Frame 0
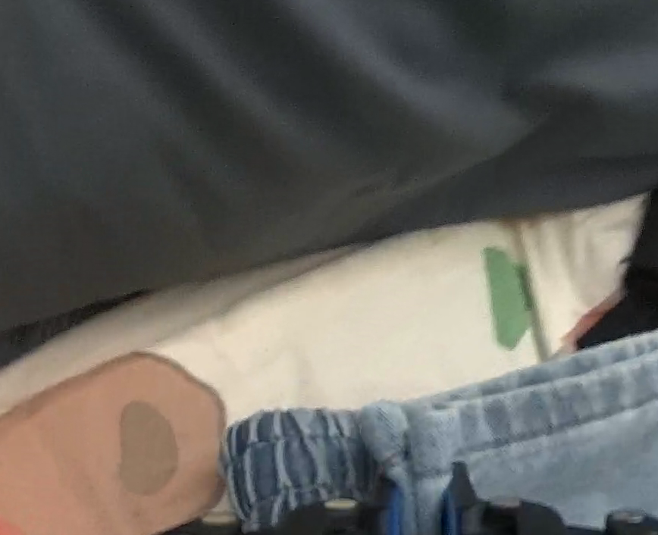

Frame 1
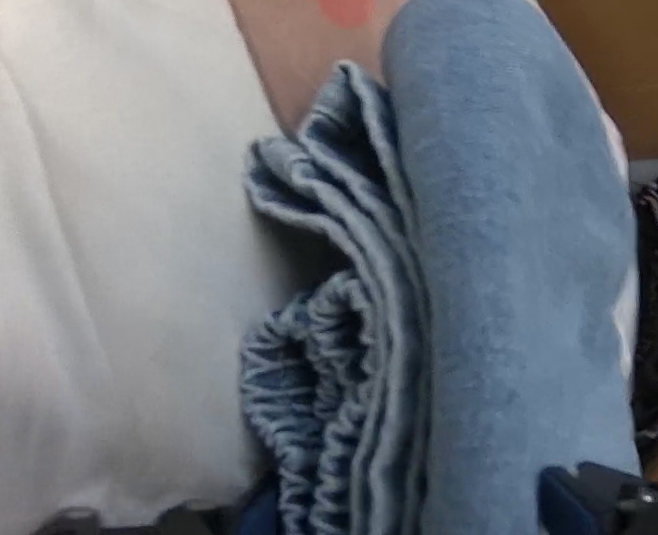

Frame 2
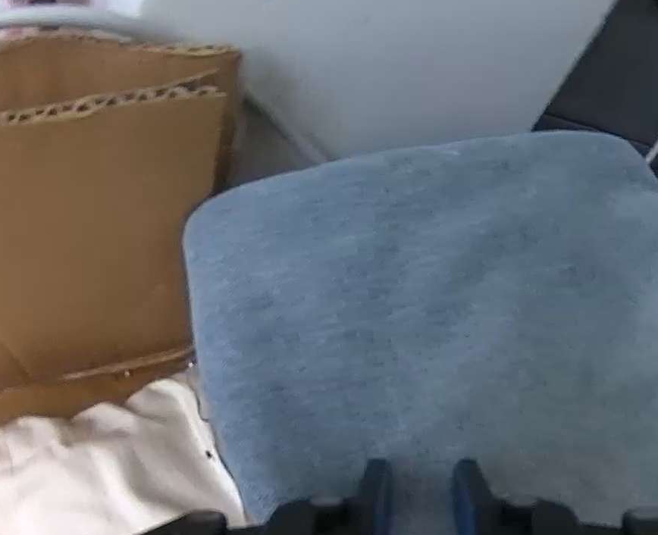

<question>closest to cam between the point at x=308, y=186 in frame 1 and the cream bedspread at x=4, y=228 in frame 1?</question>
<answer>the cream bedspread at x=4, y=228 in frame 1</answer>
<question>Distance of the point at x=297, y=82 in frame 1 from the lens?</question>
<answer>approx. 16 centimeters</answer>
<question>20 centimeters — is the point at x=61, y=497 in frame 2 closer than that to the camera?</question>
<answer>nope</answer>
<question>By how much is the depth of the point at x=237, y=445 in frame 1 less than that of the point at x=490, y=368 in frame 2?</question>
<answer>4 centimeters</answer>
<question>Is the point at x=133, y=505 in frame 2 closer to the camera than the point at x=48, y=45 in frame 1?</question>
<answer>nope</answer>
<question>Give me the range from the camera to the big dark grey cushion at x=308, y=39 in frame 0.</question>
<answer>approx. 14 centimeters</answer>
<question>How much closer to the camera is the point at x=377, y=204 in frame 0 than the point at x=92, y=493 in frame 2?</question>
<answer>4 centimeters</answer>
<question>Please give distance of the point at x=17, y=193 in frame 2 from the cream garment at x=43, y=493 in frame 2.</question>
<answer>approx. 17 centimeters</answer>
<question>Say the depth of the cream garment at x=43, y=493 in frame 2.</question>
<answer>approx. 26 centimeters</answer>
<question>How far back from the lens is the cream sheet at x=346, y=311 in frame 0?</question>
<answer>approx. 24 centimeters</answer>
